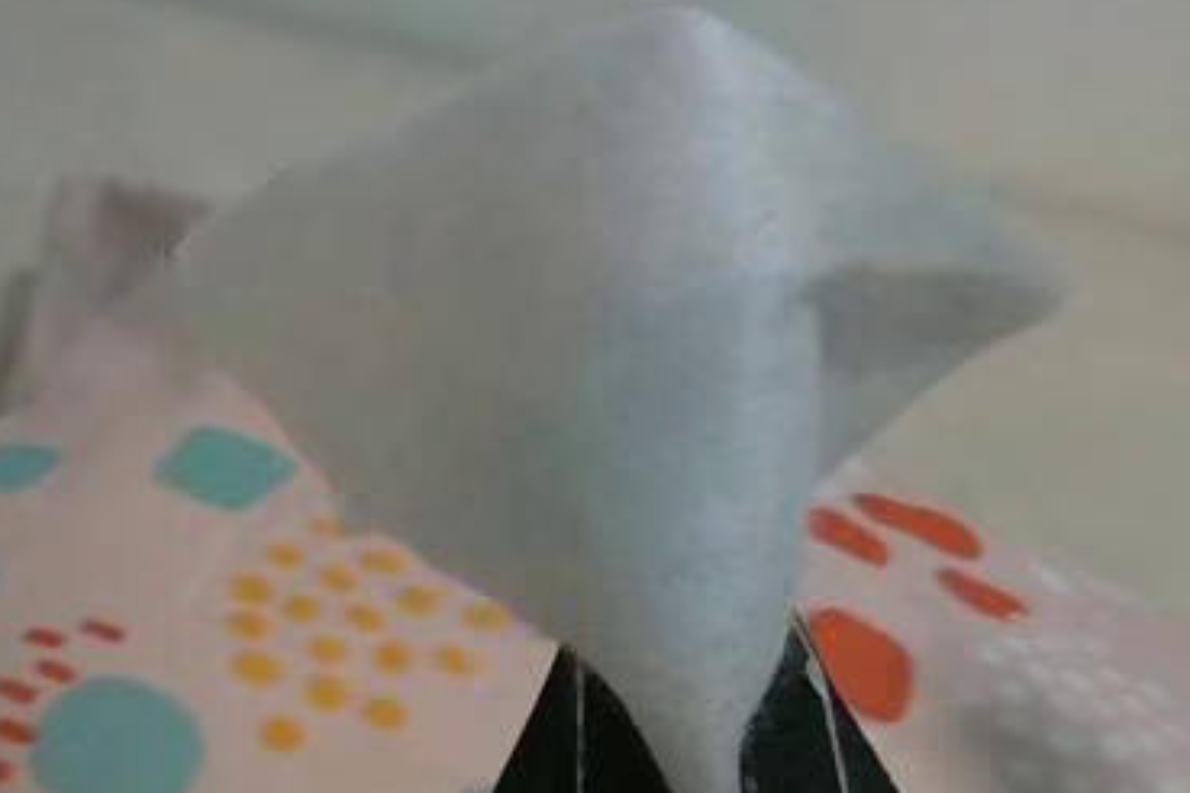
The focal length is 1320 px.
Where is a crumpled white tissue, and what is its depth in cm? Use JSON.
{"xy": [630, 362], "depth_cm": 7.8}
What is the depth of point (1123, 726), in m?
0.317
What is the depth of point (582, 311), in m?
0.079
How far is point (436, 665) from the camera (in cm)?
27.4
